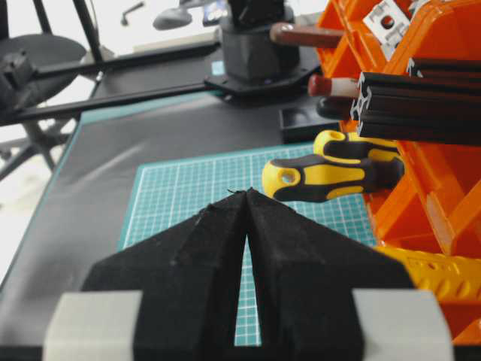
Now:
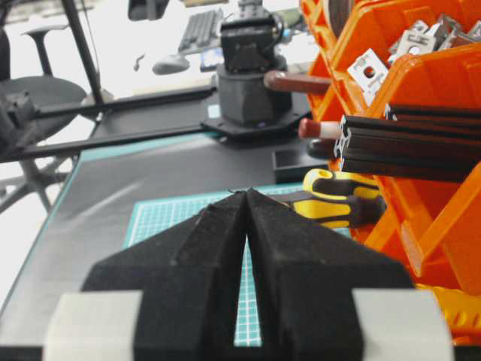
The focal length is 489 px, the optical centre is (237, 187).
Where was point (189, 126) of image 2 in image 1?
[193, 84]
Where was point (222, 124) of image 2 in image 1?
[226, 82]
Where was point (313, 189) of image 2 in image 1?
[325, 153]
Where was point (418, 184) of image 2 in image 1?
[444, 149]
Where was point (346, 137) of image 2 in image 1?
[365, 97]
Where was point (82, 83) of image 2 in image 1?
[81, 41]
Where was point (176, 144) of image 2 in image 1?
[179, 103]
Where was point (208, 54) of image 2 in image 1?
[211, 7]
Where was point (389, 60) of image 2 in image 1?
[410, 8]
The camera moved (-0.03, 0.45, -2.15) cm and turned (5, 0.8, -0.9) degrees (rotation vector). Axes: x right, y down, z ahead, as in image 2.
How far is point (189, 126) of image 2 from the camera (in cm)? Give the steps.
Match in image 1: (193, 84)
Lens distortion: small
Without the rotation = (193, 84) rotated by (-5, -0.8, 0.9) degrees = (188, 127)
Parallax in x = 188 - 189 = -1 px, too small to triangulate
Depth by eye ~ 78.5 cm
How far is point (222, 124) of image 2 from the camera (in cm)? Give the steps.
Match in image 1: (226, 82)
Lens distortion: small
Without the rotation = (226, 82) rotated by (-5, -0.8, 0.9) degrees = (221, 126)
Parallax in y = 126 - 124 = 2 px, too small to triangulate
Depth by eye ~ 75.8 cm
